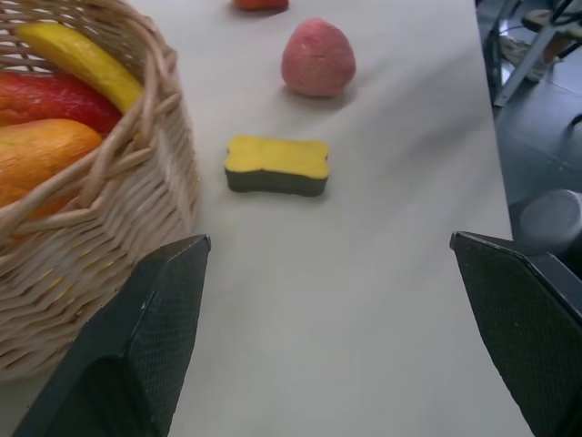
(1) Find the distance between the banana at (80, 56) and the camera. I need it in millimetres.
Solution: Roughly 209 millimetres
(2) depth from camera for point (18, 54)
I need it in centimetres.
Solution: Roughly 22.4 centimetres
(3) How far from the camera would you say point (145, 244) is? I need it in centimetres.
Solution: Roughly 16.7 centimetres
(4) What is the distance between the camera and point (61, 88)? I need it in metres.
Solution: Roughly 0.218 metres
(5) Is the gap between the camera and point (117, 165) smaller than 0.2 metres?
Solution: Yes
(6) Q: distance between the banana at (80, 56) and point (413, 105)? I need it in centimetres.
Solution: Roughly 26.5 centimetres
